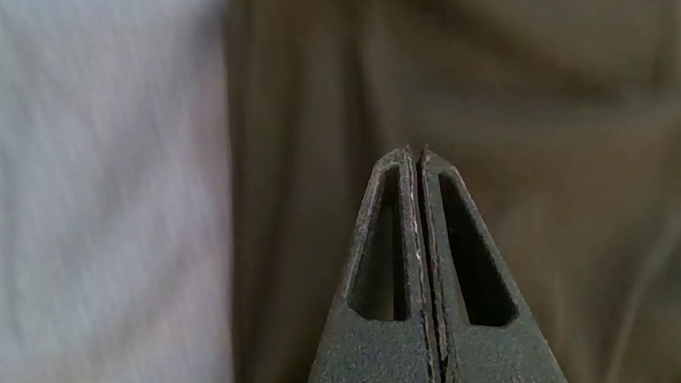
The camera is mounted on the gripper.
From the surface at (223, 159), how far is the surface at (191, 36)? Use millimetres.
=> From the surface at (223, 159) to the surface at (191, 36) it is 36 millimetres.
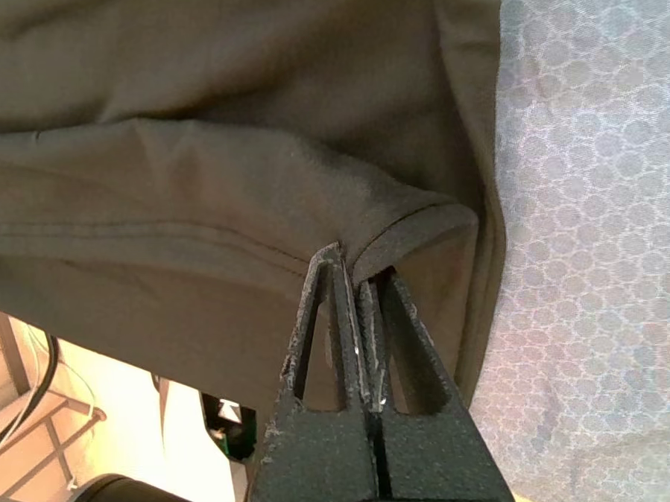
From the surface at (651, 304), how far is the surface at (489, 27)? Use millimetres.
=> From the surface at (651, 304) to the surface at (489, 27) it is 101 millimetres.
